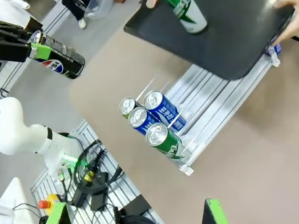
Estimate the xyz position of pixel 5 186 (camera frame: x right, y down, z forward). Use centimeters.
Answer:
(-187.3, 94.7, 273.3)

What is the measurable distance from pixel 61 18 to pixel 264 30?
4504mm

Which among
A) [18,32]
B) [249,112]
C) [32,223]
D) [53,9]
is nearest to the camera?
[18,32]

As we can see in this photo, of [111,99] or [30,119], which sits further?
[30,119]

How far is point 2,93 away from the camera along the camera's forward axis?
4126mm

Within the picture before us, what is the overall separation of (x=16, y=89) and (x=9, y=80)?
38.4 centimetres

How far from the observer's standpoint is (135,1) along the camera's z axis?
9.639 ft

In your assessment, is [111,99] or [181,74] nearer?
[181,74]

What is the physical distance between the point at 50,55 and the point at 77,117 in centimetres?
213.1

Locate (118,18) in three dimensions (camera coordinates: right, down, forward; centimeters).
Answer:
(-37.9, -119.0, 295.3)

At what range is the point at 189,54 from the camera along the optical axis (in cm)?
50.0

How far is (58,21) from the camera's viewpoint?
13.789 feet

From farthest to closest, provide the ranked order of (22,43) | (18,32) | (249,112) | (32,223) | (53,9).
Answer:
(53,9) → (32,223) → (249,112) → (18,32) → (22,43)

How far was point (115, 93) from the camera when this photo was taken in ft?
2.875

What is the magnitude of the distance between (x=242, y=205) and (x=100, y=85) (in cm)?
68.1

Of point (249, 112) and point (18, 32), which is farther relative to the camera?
point (249, 112)

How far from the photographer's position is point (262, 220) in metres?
0.441

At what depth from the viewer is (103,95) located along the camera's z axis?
90.7 centimetres

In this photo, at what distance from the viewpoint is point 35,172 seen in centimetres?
246.0

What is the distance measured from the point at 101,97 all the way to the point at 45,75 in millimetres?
2891

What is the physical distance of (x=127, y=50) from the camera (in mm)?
963

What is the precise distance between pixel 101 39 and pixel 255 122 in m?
2.662

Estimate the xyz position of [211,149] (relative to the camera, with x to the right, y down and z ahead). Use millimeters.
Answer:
(150, 89, 581)
